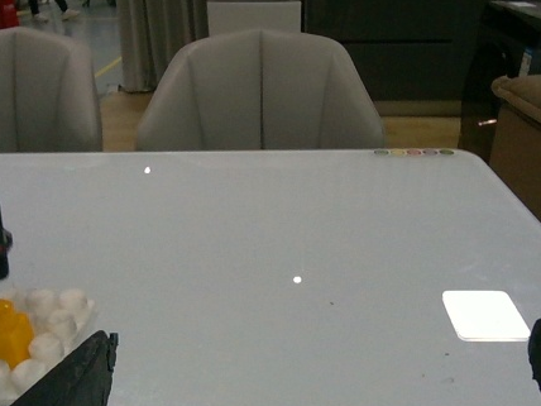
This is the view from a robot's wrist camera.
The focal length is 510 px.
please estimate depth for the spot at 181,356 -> Roughly 45.3 cm
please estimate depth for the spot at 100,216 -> Roughly 69.6 cm
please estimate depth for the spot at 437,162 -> Roughly 85.5 cm
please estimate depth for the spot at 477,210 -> Roughly 70.9 cm
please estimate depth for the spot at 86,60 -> Roughly 105.7 cm
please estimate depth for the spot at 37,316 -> Roughly 45.7 cm
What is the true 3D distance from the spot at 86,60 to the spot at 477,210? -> Roughly 82.1 cm
